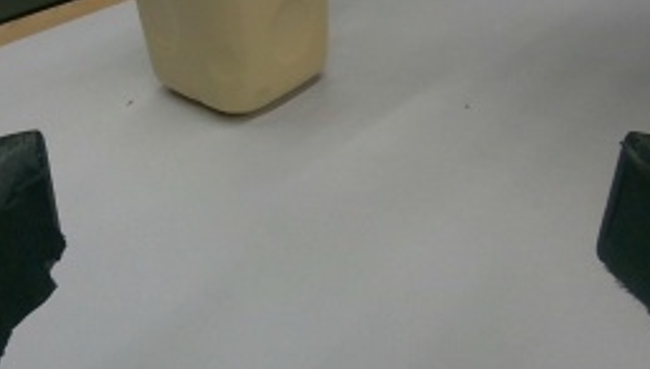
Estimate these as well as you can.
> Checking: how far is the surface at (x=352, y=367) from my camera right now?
17.4 cm
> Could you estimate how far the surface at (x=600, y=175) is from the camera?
25.1 cm
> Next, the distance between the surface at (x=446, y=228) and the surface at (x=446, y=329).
5.0 cm
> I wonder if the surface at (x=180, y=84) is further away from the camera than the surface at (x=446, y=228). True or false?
true
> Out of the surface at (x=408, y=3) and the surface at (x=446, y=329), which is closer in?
the surface at (x=446, y=329)
